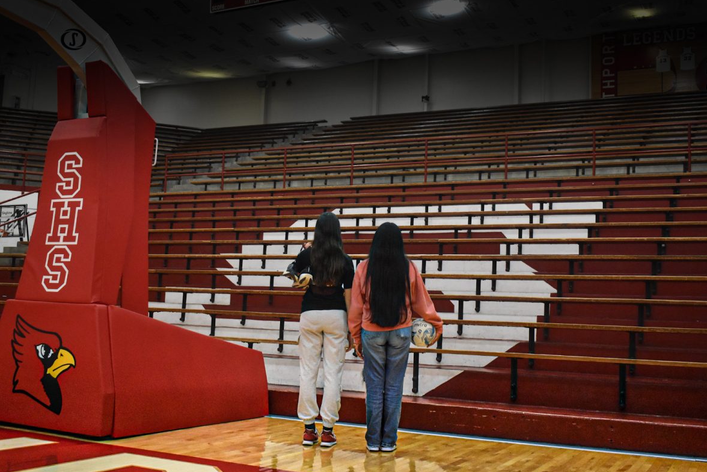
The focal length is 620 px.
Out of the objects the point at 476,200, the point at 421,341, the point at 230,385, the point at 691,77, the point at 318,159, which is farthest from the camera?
the point at 691,77

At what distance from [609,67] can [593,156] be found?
6267mm

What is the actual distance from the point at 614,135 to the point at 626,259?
16.9ft

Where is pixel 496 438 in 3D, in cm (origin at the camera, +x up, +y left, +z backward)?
(-117, -83, -358)

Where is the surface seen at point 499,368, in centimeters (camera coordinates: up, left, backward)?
(-90, -99, -419)

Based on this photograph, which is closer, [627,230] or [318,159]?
[627,230]

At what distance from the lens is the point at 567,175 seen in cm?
823

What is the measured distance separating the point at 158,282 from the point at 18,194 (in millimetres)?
4964

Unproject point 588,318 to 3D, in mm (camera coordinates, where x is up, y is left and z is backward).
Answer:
(-595, -1707, -4479)

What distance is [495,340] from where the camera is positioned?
443 centimetres

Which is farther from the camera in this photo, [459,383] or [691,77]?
[691,77]

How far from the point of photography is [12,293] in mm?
6149

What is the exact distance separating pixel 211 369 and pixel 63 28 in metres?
2.29

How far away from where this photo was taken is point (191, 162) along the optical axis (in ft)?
39.5

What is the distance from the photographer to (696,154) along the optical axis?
792cm

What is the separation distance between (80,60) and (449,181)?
4929 millimetres

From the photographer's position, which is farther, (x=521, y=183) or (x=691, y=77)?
(x=691, y=77)

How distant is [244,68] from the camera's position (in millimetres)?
15202

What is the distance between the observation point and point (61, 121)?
11.6 feet

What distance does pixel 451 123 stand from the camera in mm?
11362

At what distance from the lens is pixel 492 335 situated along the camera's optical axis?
4.52m

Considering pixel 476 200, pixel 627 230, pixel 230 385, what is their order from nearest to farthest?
pixel 230 385, pixel 627 230, pixel 476 200

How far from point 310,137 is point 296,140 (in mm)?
733
